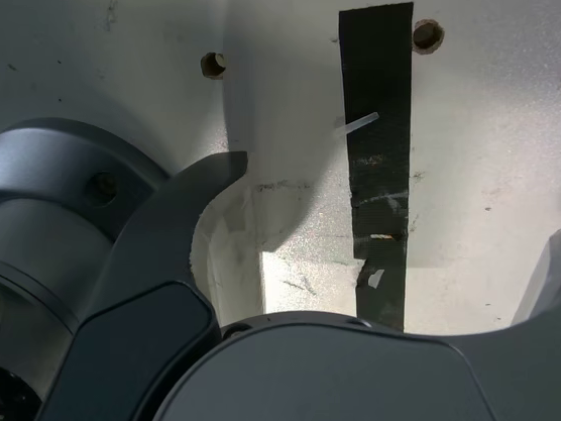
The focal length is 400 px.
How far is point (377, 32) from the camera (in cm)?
11.6
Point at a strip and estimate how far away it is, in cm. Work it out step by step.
Pixel: (376, 163)
Opposite edges: (348, 164), (408, 166)
Apparent span = √((408 − 348)² + (166 − 164)²) = 60 px
True span ≈ 2.1 cm
Distance from the camera = focal length × true span ÷ apparent span = 400 × 2.1 ÷ 60 = 14.0 cm
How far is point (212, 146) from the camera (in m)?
0.149
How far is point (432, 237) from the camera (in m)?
0.151
